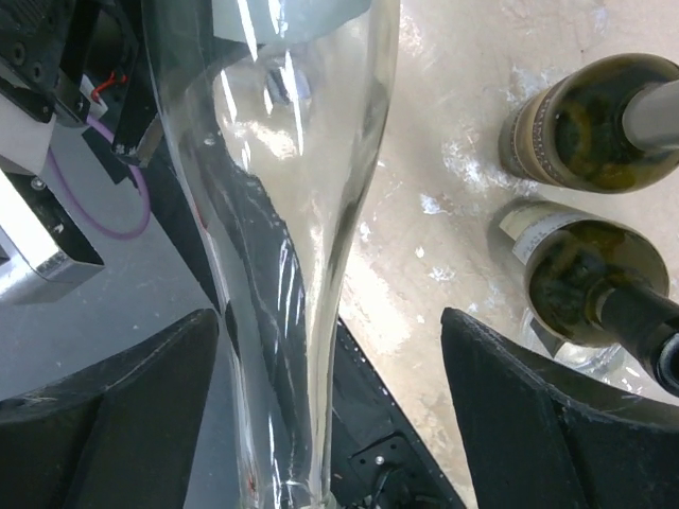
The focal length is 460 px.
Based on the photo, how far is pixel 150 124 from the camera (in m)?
0.186

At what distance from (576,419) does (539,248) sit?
0.220 m

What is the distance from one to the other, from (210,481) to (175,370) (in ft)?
1.704

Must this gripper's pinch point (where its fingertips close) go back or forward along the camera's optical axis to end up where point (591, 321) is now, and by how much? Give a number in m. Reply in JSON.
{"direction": "forward", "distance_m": 0.091}

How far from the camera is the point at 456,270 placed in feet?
1.521

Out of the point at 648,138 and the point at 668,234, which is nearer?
the point at 648,138

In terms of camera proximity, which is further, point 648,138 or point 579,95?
point 579,95

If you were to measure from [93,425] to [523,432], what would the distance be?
0.076 m

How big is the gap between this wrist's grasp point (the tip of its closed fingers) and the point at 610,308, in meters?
0.145

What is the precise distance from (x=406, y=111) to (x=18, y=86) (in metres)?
0.357

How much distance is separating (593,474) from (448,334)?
0.080m

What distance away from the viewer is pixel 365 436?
1.667ft

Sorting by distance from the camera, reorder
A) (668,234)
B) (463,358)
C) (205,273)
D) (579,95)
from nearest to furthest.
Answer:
(463,358) → (579,95) → (668,234) → (205,273)

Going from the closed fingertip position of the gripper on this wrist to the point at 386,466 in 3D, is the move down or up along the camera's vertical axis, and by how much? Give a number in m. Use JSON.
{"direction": "down", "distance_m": 0.203}

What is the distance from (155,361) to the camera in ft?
0.338

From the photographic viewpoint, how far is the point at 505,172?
437 millimetres

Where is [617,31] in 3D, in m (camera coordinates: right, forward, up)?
(0.239, 0.400, 0.192)

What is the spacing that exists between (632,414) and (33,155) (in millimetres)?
180

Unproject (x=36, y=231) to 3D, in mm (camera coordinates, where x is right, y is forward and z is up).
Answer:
(-86, 127, 6)

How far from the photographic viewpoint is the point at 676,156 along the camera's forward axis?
0.754 feet

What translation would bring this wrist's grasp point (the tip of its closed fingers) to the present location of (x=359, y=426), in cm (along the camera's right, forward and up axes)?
(2.6, 35.9, -16.3)

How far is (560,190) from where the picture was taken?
16.96 inches

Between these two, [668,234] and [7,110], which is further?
[668,234]

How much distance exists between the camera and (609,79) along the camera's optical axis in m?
0.232

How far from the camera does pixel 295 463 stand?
0.146 metres

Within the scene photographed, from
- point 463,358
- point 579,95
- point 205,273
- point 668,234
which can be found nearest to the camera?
point 463,358

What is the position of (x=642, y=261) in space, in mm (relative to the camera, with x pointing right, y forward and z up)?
(157, 239, -4)
